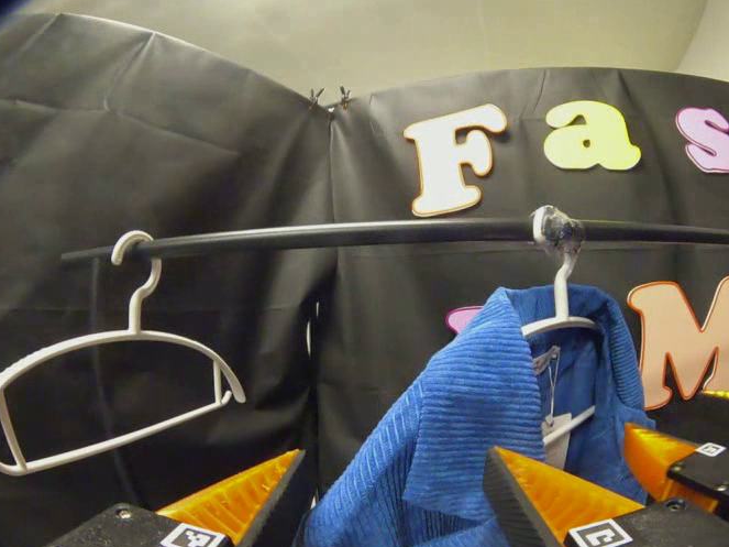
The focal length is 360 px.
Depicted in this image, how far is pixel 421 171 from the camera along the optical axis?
0.804 metres

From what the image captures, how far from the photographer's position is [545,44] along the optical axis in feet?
2.745

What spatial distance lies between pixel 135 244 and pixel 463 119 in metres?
0.794

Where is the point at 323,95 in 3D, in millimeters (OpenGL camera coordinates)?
(-151, 690, -1055)

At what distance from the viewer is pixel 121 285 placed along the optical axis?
458 millimetres

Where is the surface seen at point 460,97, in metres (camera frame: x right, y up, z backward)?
(0.240, 0.536, -0.802)

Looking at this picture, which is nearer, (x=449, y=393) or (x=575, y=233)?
(x=449, y=393)

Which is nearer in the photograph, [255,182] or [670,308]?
[670,308]

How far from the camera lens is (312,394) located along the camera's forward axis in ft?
2.673

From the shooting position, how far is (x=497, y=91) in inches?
29.63

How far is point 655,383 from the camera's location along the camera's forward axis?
45.2 cm

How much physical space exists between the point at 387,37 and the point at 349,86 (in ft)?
1.048

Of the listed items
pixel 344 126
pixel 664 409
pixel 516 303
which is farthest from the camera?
pixel 344 126

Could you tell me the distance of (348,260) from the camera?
0.866 m

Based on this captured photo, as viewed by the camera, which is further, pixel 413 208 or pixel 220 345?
pixel 413 208

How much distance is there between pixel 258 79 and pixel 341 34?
27.07 inches

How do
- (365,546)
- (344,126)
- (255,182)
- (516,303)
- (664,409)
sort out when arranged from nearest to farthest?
1. (365,546)
2. (516,303)
3. (664,409)
4. (255,182)
5. (344,126)

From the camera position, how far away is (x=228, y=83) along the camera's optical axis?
69.1cm

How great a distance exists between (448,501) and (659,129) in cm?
89.9

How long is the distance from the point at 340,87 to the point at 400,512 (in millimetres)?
1288

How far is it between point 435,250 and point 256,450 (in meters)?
0.620

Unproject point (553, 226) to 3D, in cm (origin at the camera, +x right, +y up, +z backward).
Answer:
(12.6, 3.8, -21.0)

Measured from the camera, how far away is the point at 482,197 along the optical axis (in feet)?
2.372
